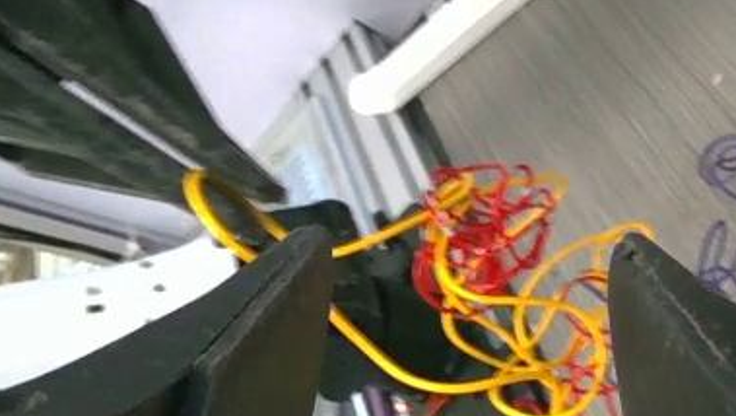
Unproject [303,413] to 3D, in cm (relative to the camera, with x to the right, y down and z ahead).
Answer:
(-0.9, 3.0, 13.0)

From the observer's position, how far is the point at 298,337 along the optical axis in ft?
0.42

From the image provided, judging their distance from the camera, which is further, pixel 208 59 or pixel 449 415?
pixel 208 59

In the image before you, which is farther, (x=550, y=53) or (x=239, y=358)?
(x=550, y=53)

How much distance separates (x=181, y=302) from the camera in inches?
16.48

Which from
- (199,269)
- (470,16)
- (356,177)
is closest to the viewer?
(199,269)

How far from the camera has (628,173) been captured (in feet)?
1.49

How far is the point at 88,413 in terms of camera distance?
7.2 centimetres

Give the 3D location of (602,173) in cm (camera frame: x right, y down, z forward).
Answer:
(13.4, -1.9, 46.7)

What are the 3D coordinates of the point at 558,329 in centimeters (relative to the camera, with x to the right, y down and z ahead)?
(10.7, 6.7, 46.4)

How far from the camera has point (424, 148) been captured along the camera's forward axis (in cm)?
60.1

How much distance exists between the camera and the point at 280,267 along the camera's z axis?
4.88 inches

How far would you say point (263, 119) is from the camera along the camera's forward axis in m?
0.77

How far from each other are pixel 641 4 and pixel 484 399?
0.25 m

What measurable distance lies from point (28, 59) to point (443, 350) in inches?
13.60

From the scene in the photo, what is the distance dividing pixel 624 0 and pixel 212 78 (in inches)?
14.62

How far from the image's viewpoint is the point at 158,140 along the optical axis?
0.610 ft

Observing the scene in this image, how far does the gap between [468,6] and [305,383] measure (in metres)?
0.48

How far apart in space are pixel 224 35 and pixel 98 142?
1.773ft

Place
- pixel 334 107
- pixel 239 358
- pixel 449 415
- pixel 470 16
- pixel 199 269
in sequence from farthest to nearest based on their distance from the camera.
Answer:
pixel 334 107 → pixel 470 16 → pixel 449 415 → pixel 199 269 → pixel 239 358

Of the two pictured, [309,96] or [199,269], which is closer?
[199,269]

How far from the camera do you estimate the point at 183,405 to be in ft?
0.27

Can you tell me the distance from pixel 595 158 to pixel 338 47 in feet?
1.04
